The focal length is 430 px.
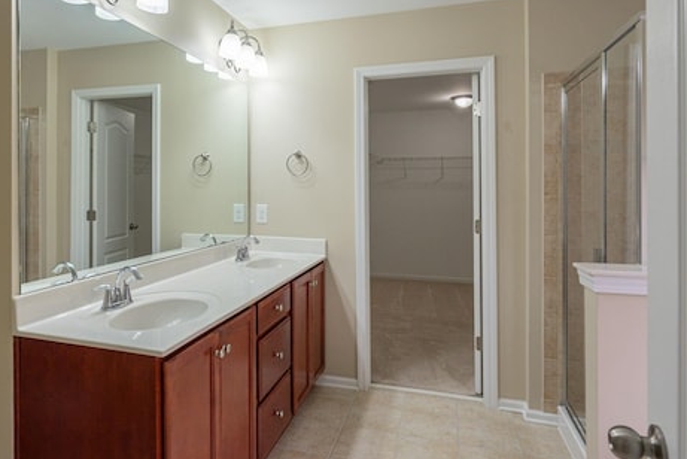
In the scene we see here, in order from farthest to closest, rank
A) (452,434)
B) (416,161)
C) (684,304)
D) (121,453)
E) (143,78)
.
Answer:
1. (416,161)
2. (452,434)
3. (143,78)
4. (121,453)
5. (684,304)

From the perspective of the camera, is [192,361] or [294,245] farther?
[294,245]

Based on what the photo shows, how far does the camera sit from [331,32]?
2855mm

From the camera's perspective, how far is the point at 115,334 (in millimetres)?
1246

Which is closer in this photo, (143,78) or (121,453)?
(121,453)

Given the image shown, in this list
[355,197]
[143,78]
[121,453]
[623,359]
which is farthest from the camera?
[355,197]

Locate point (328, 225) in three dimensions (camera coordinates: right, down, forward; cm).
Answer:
(-11, -2, 288)

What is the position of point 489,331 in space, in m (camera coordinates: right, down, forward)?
(0.85, 0.61, 2.70)

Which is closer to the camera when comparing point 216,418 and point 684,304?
point 684,304

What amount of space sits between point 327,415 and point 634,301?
171 centimetres

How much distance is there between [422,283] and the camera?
608 cm

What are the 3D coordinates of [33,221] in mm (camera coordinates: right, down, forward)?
(-1071, -28, 1372)

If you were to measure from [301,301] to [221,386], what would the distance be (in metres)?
0.94

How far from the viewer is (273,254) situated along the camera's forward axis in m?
2.89

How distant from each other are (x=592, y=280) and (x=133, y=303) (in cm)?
162

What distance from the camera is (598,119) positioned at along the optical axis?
2227 mm

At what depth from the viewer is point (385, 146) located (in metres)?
6.23

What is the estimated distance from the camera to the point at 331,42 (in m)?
2.85

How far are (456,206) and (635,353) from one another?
15.8 feet

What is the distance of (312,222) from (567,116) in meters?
1.57

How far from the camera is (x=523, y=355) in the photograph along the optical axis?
2679 mm

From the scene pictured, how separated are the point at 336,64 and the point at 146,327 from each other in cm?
204

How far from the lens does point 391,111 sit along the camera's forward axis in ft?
20.0
